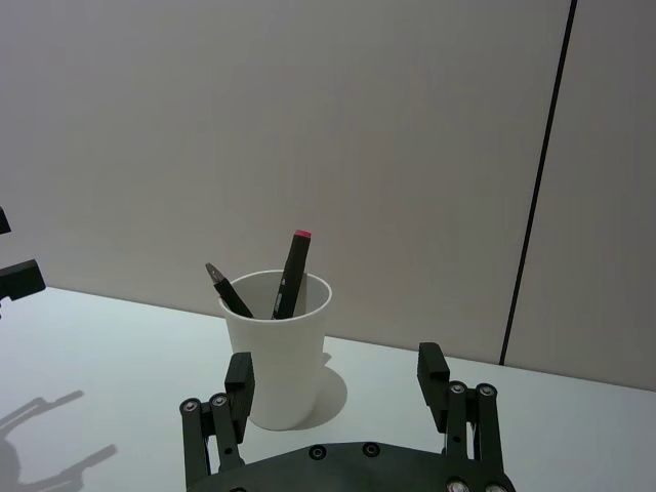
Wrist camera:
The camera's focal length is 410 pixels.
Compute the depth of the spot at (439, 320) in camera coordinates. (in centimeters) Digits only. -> 42.0
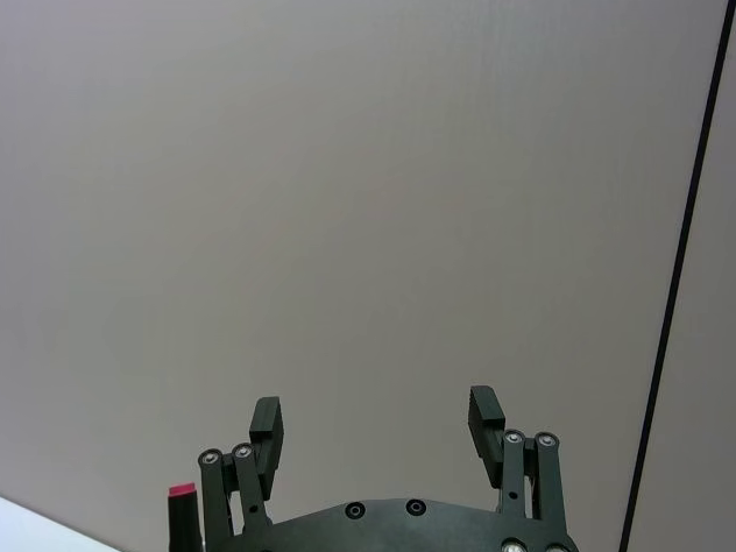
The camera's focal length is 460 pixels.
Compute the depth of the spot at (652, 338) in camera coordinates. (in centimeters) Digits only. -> 25.0
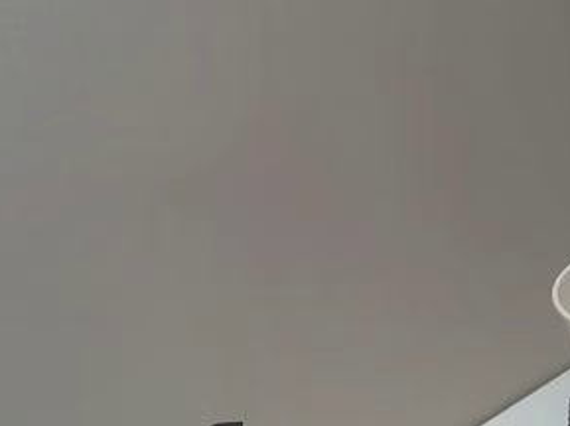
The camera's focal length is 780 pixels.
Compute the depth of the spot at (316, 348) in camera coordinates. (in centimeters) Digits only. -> 39.4
